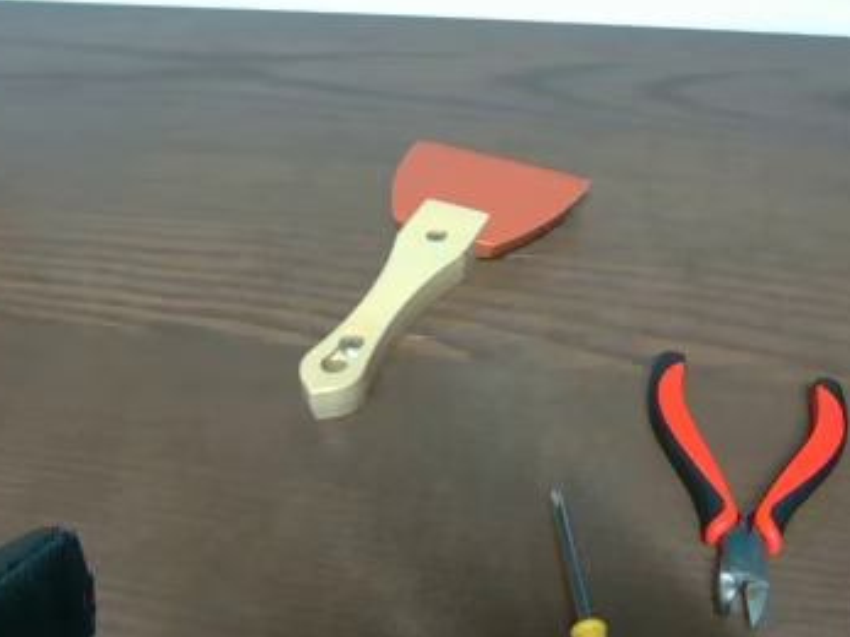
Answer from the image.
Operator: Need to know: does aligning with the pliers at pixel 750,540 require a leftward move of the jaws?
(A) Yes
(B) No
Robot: (B)
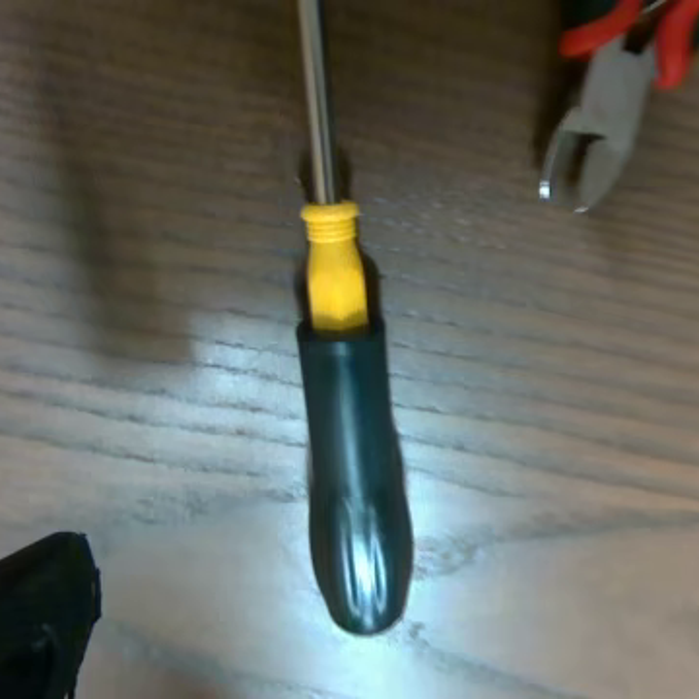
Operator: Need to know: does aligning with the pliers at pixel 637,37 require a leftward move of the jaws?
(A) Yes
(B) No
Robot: (B)
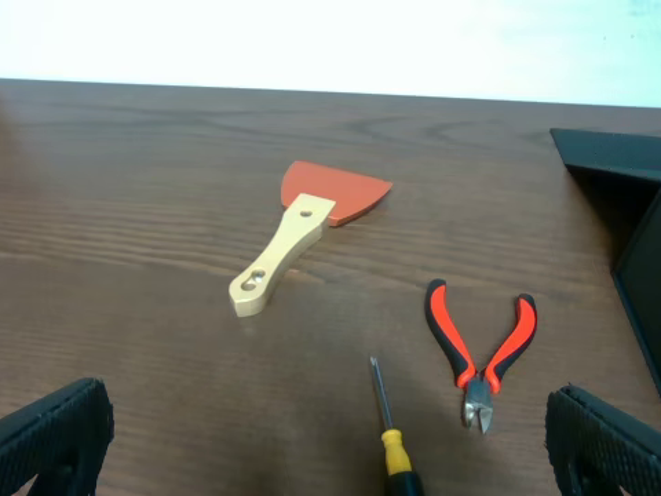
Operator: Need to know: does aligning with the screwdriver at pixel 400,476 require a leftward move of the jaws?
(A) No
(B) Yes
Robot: (A)
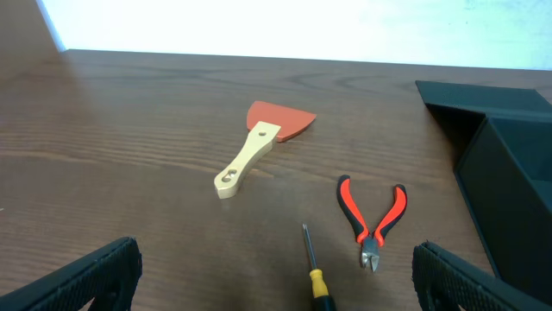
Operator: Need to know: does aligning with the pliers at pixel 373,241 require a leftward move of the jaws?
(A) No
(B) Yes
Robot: (A)
